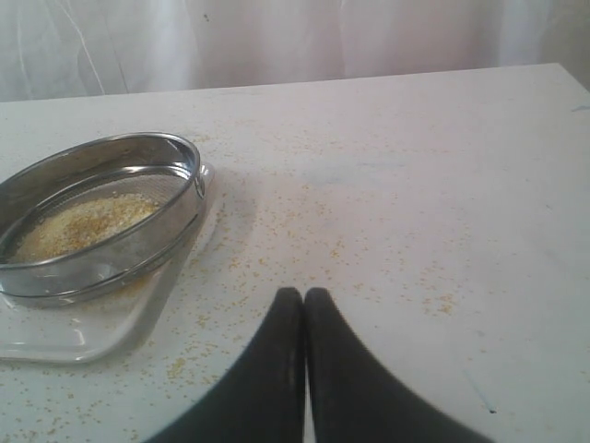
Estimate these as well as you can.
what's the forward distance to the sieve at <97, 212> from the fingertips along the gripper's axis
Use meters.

0.301 meters.

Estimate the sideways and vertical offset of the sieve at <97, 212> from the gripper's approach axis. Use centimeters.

18.3 centimeters to the left, then 8.5 centimeters down.

